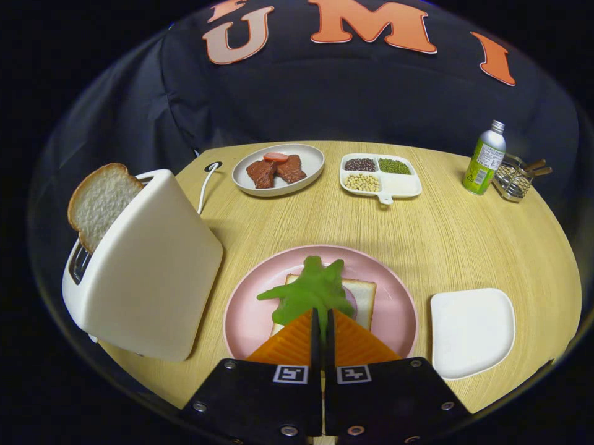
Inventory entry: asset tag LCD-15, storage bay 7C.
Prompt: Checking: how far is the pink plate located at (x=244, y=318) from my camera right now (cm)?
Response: 19.7 cm

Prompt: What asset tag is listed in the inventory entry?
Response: LCD-15

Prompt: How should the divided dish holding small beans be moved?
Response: Keep it level to avoid spilling.

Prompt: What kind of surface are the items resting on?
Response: They are resting on a light wood-grain tabletop.

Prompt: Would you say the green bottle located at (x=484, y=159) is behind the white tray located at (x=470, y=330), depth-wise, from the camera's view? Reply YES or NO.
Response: YES

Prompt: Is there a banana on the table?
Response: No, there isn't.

